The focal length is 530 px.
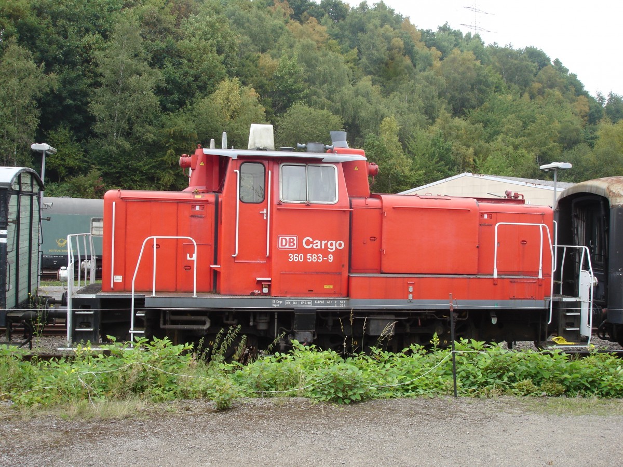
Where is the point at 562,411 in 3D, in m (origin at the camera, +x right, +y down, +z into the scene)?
(2.84, 2.01, 6.03)

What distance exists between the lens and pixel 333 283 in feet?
28.2

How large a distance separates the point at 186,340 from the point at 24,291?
11.1 ft

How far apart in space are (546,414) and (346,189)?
14.2 ft

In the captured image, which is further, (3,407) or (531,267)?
(531,267)

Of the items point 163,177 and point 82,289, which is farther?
point 163,177

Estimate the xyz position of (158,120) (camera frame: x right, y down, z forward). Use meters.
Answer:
(-13.34, -9.87, 46.31)

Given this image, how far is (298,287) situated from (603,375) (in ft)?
14.6

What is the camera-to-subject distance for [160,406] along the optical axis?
582 cm

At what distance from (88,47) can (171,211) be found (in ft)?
149

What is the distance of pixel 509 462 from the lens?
4.66 m

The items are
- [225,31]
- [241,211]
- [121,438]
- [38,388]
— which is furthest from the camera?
[225,31]

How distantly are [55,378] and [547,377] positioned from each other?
608cm

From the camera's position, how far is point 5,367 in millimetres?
6555

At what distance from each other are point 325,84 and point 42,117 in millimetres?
40679

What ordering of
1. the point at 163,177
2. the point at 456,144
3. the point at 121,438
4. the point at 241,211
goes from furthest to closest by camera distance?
the point at 456,144 → the point at 163,177 → the point at 241,211 → the point at 121,438

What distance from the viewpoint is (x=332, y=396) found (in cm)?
609

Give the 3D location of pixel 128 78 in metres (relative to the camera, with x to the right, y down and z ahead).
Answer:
(-14.93, -12.68, 43.44)

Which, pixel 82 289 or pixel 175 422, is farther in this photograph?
pixel 82 289

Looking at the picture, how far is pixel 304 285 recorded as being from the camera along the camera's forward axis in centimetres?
850

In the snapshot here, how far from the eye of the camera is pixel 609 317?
10.1 meters

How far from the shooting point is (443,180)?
100 feet

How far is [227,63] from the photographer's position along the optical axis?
6378 centimetres
